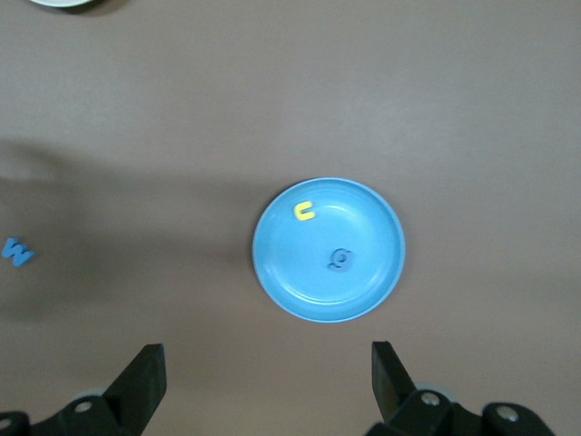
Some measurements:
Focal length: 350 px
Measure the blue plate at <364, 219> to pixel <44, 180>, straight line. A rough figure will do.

446 millimeters.

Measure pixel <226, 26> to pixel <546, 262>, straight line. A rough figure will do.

524 millimeters.

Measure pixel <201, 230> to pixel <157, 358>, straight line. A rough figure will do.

358 millimeters.

